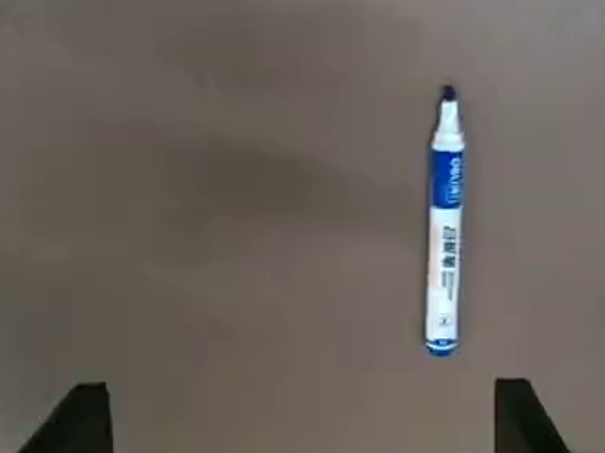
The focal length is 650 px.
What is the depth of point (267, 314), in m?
0.344
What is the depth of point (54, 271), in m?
0.347
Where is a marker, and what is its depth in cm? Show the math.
Pixel: (449, 143)
Edges: (440, 356), (450, 87)
Size in the image = √((450 - 440)² + (356 - 87)²) = 269 px
Actual size ≈ 13.6 cm
Depth = focal length × actual size / size in the image = 650 × 13.6 / 269 = 32.9 cm
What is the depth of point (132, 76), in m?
0.320
